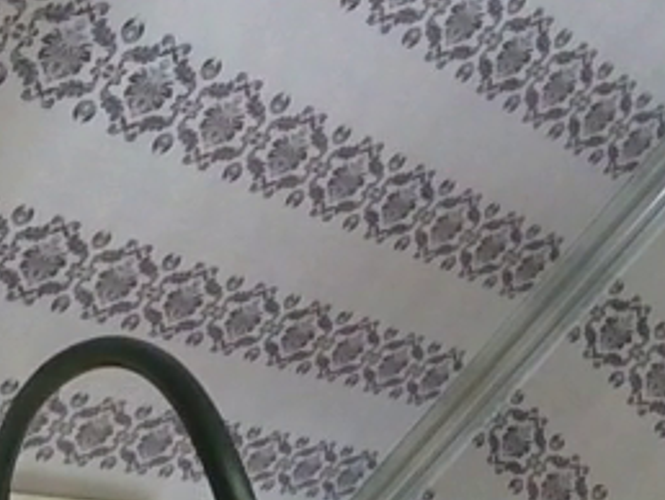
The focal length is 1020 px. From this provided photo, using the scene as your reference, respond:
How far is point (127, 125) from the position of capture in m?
0.620

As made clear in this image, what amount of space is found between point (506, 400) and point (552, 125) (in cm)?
27.3

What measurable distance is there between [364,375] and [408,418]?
98mm

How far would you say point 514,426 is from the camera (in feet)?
3.049

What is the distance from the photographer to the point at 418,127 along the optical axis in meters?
0.737

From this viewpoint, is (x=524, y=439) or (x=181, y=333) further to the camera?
(x=524, y=439)

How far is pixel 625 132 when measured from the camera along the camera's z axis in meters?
0.847

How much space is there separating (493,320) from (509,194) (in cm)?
14.5

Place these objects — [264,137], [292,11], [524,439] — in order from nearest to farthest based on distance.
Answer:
[292,11] < [264,137] < [524,439]

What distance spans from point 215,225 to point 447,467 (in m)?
0.395

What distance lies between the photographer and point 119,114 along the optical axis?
61.3 cm

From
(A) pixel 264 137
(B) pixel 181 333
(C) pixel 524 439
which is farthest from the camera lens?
(C) pixel 524 439

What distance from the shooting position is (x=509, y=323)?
932 mm

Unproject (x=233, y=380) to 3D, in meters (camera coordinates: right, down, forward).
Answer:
(-0.080, 0.105, 0.808)

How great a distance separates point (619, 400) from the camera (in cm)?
86.7

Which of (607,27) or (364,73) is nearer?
(364,73)

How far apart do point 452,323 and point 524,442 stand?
0.129 meters

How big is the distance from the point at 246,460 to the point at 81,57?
0.427m

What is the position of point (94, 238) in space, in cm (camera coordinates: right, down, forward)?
(-15.6, -0.7, 65.9)

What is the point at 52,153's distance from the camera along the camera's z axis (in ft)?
1.990

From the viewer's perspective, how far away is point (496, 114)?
0.765 metres

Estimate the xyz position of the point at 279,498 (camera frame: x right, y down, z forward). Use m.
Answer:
(-0.050, 0.235, 0.941)
